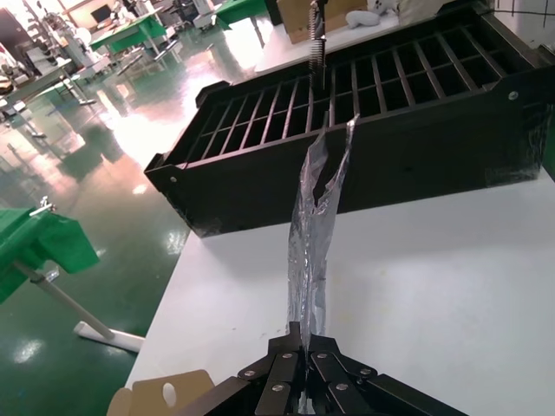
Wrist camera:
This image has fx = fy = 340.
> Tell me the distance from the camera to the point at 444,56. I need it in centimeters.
57.3 centimeters.
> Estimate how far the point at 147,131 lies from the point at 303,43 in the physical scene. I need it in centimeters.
Straight line: 265.7 centimeters.
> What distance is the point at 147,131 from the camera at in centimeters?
It's roughly 354.5 centimeters from the lens.
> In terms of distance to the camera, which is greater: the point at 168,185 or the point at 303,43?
the point at 303,43
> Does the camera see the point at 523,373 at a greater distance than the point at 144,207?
No
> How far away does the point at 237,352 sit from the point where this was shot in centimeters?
Maybe 44.5 centimeters.
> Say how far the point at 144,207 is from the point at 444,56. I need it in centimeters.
That's roughly 220.4 centimeters.
